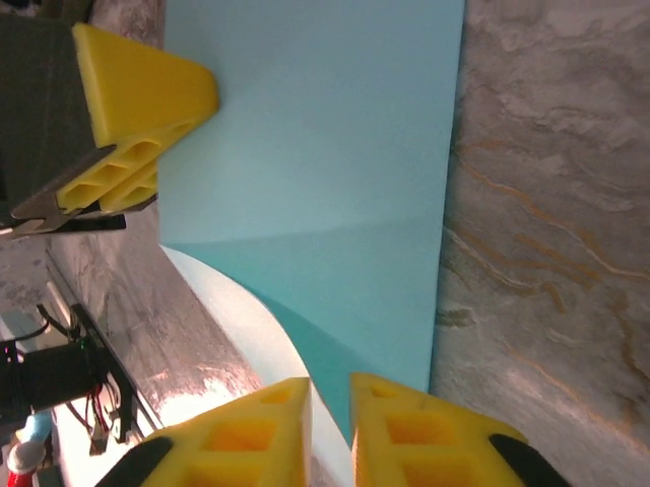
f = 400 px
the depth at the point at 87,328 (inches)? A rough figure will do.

18

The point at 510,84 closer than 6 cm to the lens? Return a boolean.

false

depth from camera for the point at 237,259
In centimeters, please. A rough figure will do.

14

